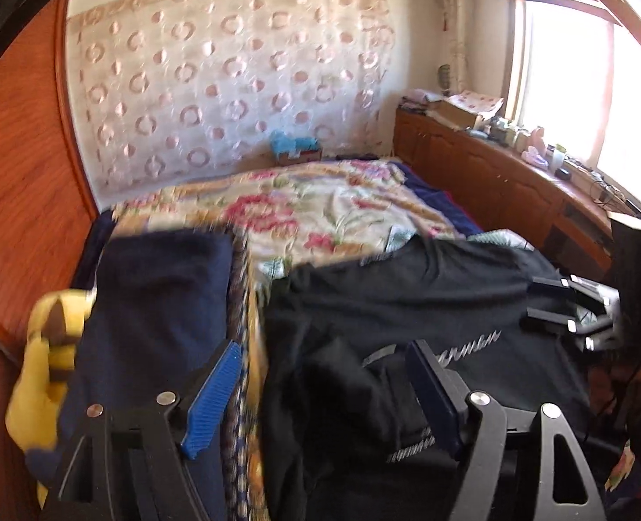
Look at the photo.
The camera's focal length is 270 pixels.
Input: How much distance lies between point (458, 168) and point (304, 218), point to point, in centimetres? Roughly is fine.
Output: Roughly 117 cm
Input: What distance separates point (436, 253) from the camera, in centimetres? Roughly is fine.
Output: Roughly 38 cm
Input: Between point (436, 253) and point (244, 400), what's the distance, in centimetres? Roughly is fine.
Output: Roughly 33 cm
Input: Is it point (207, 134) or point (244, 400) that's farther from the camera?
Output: Point (207, 134)
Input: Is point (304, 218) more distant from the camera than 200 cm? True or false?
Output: False
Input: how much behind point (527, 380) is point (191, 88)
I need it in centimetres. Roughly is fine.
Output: Roughly 106 cm
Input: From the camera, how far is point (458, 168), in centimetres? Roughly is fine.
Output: Roughly 148 cm
